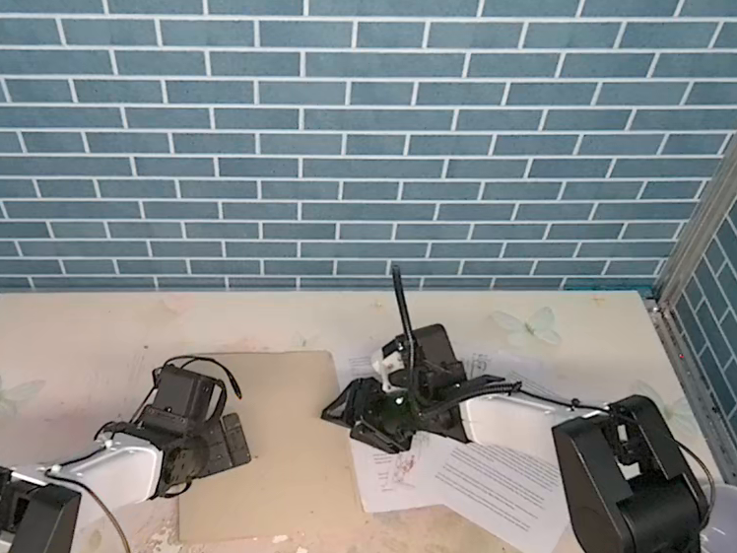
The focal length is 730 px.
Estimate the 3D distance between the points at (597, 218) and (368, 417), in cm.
54.3
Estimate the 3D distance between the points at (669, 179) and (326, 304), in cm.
56.7
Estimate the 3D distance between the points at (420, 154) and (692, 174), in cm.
42.0
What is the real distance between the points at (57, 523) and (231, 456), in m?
0.409
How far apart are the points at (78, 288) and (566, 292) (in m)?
0.856
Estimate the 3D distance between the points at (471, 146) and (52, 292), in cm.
73.6
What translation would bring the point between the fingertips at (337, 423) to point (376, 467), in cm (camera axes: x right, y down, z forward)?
5.5, 6.2, -1.3
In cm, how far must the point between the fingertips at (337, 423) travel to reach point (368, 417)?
10.7
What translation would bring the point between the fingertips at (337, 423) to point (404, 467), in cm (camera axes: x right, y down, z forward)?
9.3, 6.0, -2.2
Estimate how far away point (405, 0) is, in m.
0.903
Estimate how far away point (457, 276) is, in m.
1.266
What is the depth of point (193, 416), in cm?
80.4
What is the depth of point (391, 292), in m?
0.882
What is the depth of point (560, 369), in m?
1.159
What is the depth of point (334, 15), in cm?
91.4
